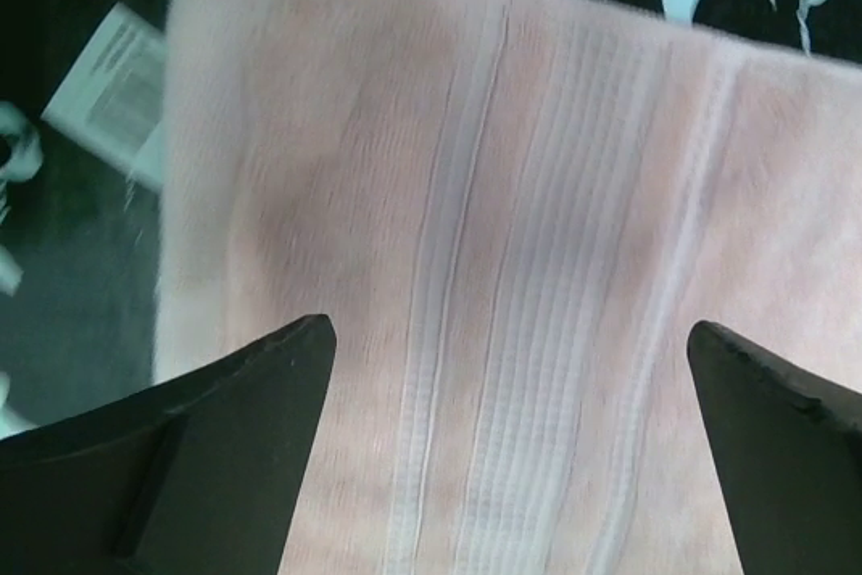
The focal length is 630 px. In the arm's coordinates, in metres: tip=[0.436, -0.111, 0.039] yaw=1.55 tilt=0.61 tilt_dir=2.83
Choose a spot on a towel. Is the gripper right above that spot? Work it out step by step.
Towel: at (521, 177)
Where the gripper would land: (493, 300)
Offset right in the picture ≈ 0.007 m
Offset up in the picture ≈ 0.034 m
Picture right, in the arm's axes = (cos(yaw), sin(yaw)) = (cos(1.55), sin(1.55)) = (0.021, 1.000)
Picture up, in the arm's axes = (-sin(yaw), cos(yaw)) = (-1.000, 0.021)
Move = offset right × picture right + offset up × picture up = 0.007 × (0.021, 1.000) + 0.034 × (-1.000, 0.021) = (-0.034, 0.008) m
Target = tip + move = (0.436, -0.111) + (-0.034, 0.008) = (0.402, -0.103) m
Distance to move = √((-0.034)² + 0.008²) = 0.035 m
Lined up (within 0.02 m)? 0.035 ≥ 0.02, so no
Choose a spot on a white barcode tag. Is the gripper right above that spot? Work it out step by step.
White barcode tag: at (105, 105)
Where the gripper would land: (493, 300)
Offset right in the picture ≈ -0.090 m
Offset up in the picture ≈ 0.052 m
Picture right, in the arm's axes = (cos(yaw), sin(yaw)) = (cos(1.55), sin(1.55)) = (0.021, 1.000)
Picture up, in the arm's axes = (-sin(yaw), cos(yaw)) = (-1.000, 0.021)
Move = offset right × picture right + offset up × picture up = -0.090 × (0.021, 1.000) + 0.052 × (-1.000, 0.021) = (-0.054, -0.089) m
Target = tip + move = (0.436, -0.111) + (-0.054, -0.089) = (0.382, -0.200) m
Distance to move = √((-0.054)² + (-0.089)²) = 0.104 m
Lined up (within 0.02 m)? 0.104 ≥ 0.02, so no
